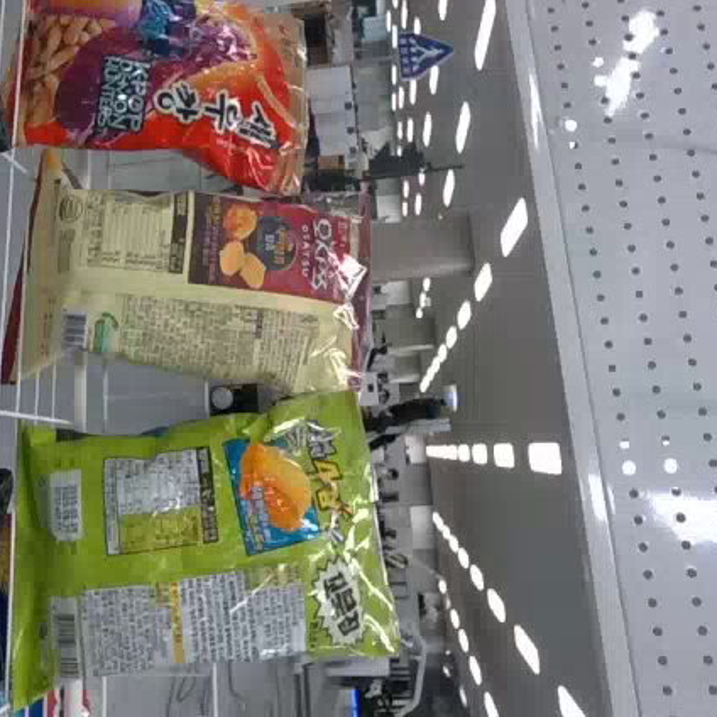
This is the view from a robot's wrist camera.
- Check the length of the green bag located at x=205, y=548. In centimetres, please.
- 22.4 centimetres
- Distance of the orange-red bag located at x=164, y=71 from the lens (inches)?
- 17.8 inches
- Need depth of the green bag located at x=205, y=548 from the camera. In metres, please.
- 0.391 metres
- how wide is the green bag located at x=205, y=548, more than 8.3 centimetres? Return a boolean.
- true
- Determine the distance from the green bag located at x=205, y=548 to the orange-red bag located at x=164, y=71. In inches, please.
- 12.2 inches
